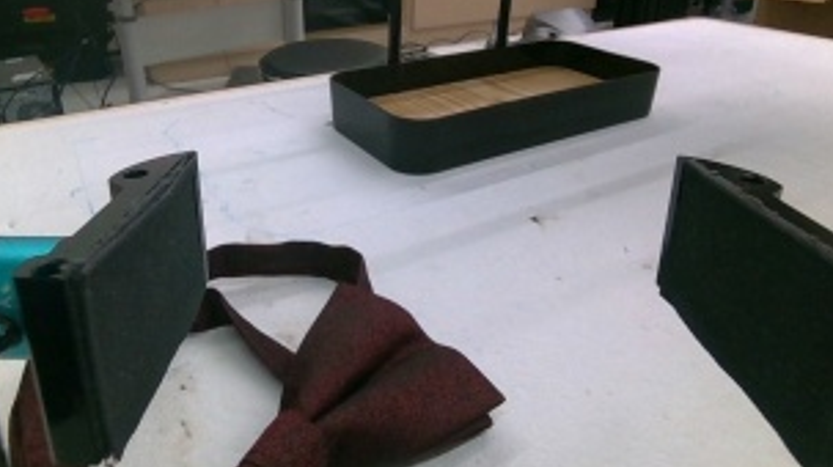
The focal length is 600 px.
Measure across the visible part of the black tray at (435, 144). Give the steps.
True span ≈ 19.8 cm
Edges: (340, 129), (655, 79)
Span in the image = sqrt((655 - 340)^2 + (129 - 79)^2) = 319 px
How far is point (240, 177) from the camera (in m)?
0.305
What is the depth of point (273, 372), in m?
0.180
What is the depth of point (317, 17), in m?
2.785
